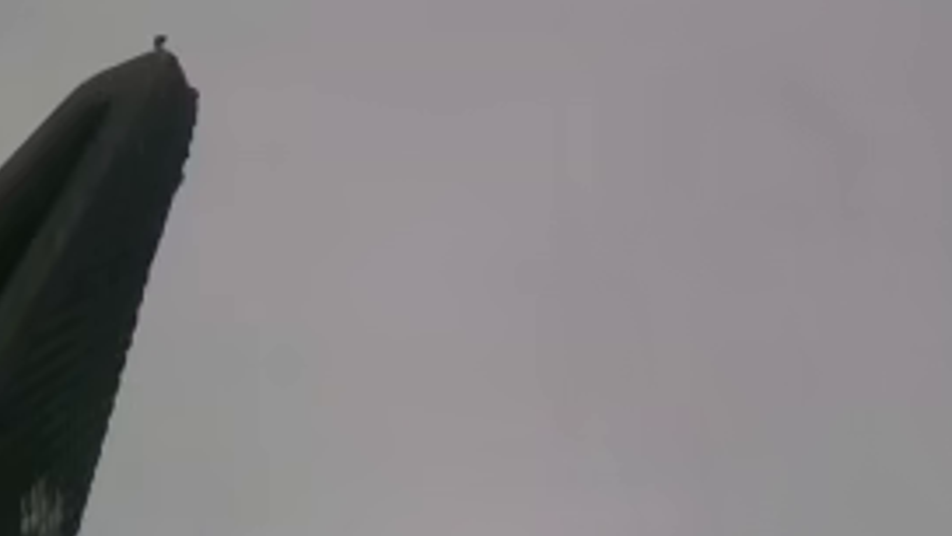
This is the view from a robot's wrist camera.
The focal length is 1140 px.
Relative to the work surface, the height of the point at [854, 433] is 0 mm.
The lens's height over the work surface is 222 mm.
